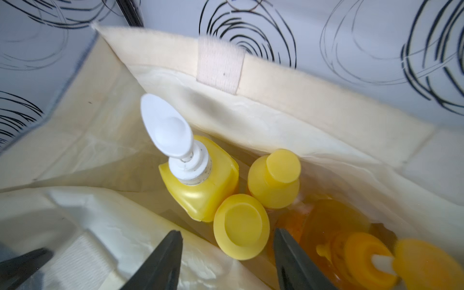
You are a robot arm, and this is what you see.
What is the vertical displacement of the white pump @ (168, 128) from the gripper axis in the end effector's frame?
A: down by 2.0 in
B: up by 2.0 in
B
Before grasping the white pump, does the gripper need to go left?
A: No
B: Yes
B
At what distance from the camera does the white pump appear?
A: 7.7 in
B: 3.9 in
C: 15.3 in
B
